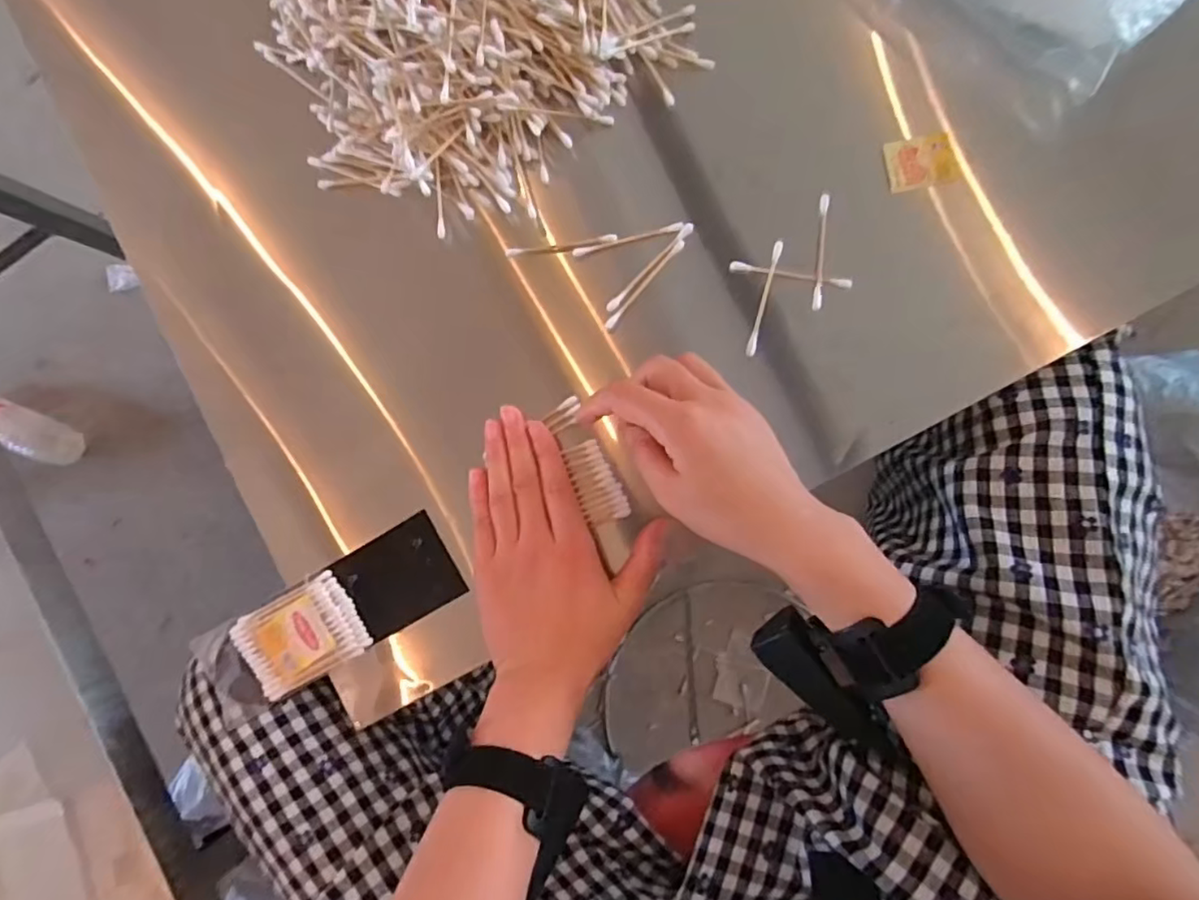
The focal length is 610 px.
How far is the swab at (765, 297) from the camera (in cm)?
37.3
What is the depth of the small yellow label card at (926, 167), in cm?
36.3
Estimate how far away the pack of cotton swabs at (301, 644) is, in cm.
40.0
